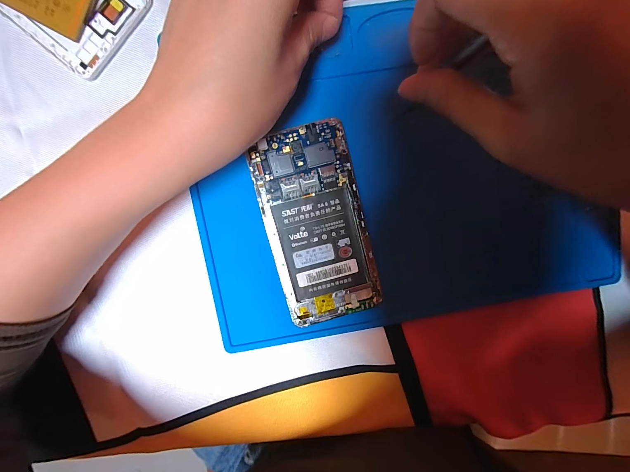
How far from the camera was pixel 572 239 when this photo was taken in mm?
220

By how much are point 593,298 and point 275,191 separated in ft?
0.90

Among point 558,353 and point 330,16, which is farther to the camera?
point 558,353

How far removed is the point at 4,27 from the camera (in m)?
0.17

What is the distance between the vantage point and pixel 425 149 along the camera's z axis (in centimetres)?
20.3

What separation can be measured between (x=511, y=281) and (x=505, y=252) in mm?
25

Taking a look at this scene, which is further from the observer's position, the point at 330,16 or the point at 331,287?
the point at 331,287

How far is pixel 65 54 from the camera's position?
17.9 cm

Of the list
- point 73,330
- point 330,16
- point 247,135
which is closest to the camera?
point 247,135

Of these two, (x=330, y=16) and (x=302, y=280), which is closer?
(x=330, y=16)

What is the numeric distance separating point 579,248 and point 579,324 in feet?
0.21

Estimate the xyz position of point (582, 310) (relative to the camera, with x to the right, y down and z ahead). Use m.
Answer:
(0.224, 0.063, 0.232)

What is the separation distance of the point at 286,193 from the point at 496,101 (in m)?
0.13

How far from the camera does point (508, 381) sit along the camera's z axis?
23.2cm

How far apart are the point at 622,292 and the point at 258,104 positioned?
31.7 centimetres

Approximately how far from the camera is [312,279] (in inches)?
8.11

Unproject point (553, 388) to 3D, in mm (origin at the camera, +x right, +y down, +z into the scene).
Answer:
(206, 132, 239)

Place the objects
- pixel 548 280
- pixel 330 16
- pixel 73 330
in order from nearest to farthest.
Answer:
pixel 330 16 → pixel 73 330 → pixel 548 280

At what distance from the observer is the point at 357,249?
8.07 inches

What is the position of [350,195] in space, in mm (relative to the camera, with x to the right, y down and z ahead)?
(26, -29, 199)

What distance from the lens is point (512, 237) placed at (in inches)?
8.73

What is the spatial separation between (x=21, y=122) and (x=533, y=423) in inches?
17.85

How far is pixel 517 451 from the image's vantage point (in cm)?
60.6
